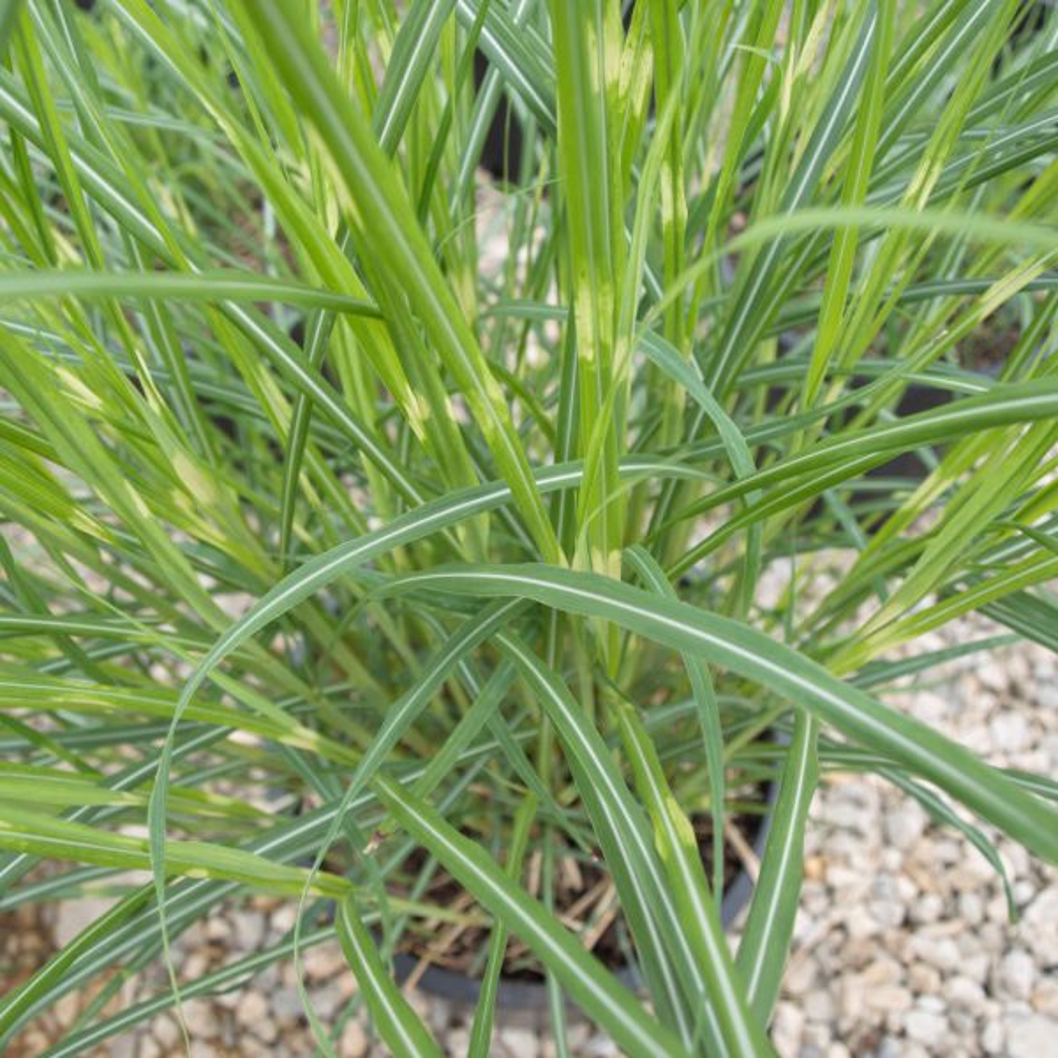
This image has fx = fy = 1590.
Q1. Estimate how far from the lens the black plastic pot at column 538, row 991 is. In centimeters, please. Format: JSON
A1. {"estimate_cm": 105.9}

